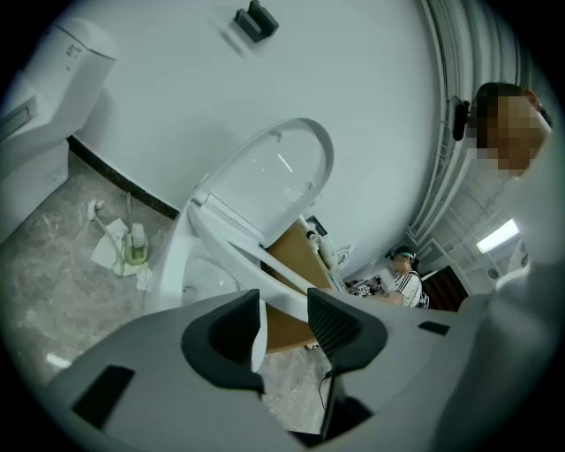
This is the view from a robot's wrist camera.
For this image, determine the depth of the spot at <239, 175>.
0.456 m
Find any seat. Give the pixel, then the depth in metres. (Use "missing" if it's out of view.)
<239, 243>, 0.502 m
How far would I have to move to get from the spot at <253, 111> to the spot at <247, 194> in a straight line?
0.414 m
